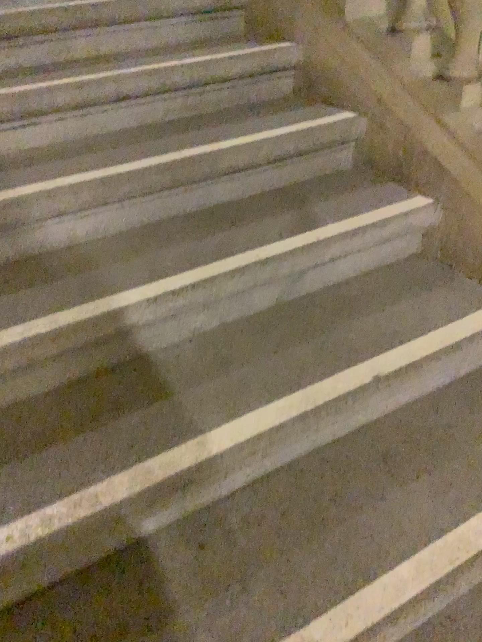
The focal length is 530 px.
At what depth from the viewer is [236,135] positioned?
144 centimetres

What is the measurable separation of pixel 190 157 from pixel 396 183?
58 cm

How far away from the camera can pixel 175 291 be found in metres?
1.12

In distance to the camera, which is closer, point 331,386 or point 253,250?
point 331,386

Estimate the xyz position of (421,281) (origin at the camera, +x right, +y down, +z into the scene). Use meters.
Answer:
(0.47, -0.09, 1.37)

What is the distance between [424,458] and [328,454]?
195 millimetres

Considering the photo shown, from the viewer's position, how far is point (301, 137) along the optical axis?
1.46 m

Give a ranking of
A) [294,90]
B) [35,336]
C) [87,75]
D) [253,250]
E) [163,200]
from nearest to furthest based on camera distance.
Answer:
[35,336], [253,250], [163,200], [87,75], [294,90]

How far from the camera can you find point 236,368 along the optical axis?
1.14 meters

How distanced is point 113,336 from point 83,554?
1.35 feet

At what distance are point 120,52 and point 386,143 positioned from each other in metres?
0.88

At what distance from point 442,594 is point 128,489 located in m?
0.55

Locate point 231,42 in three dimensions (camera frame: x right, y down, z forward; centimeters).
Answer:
(-3, -96, 187)

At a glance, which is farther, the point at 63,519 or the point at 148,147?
the point at 148,147

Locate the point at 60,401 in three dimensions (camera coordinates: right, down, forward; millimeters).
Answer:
(-366, 178, 1086)

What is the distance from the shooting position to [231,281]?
1165 millimetres

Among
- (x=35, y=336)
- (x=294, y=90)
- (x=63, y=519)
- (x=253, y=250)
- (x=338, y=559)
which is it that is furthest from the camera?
(x=294, y=90)

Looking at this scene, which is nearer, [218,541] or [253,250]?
[218,541]

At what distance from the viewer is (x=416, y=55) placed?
1.46 m

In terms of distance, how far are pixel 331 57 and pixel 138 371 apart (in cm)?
109

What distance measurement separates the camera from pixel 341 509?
1020mm

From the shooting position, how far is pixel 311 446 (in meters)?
1.06

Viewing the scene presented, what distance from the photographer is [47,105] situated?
4.76ft
